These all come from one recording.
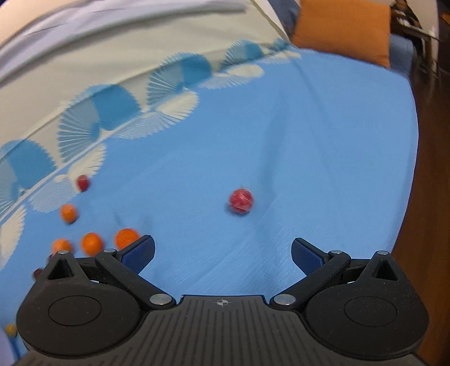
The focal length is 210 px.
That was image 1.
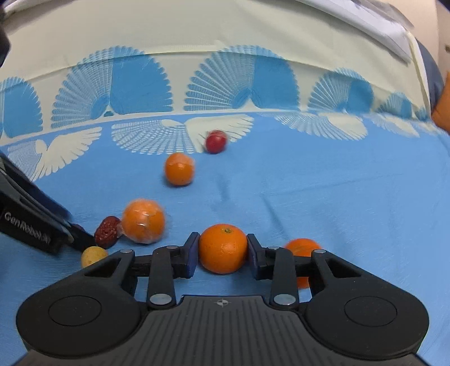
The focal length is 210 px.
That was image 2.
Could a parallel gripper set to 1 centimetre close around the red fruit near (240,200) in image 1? No
